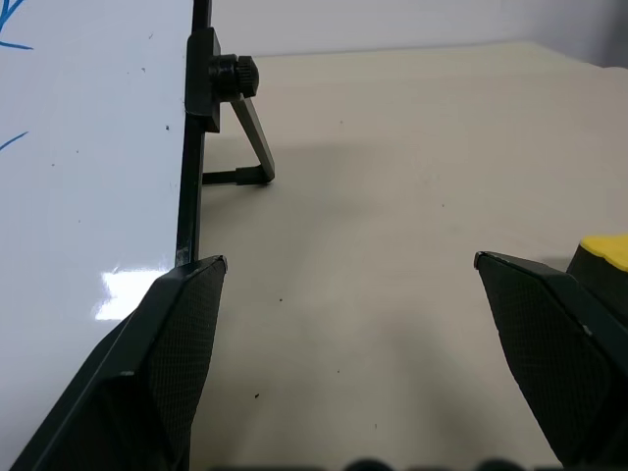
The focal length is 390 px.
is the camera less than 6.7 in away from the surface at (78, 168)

Yes.

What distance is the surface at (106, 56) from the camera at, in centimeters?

About 14.0 cm.

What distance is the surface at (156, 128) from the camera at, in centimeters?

Maybe 13.1 cm.

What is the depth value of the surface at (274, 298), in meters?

Depth: 0.172 m.

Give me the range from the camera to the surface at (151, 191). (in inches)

The camera is 4.9 in from the surface at (151, 191).

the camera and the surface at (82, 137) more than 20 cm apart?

No.

